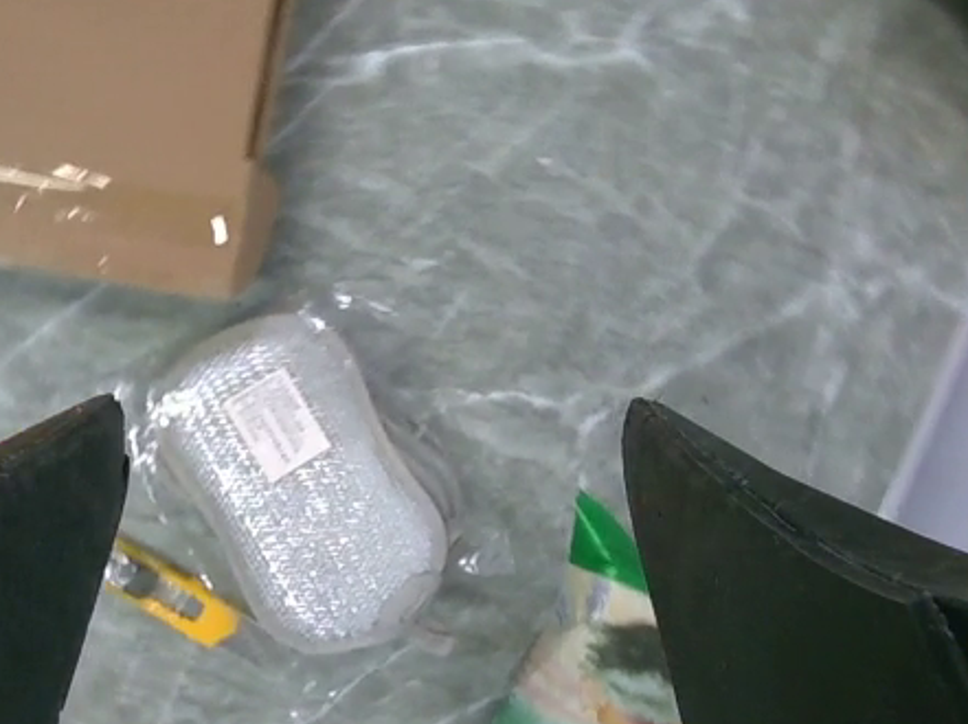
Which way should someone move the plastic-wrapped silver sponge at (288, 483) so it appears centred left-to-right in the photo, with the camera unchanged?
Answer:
right
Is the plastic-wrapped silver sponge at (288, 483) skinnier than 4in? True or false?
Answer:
true
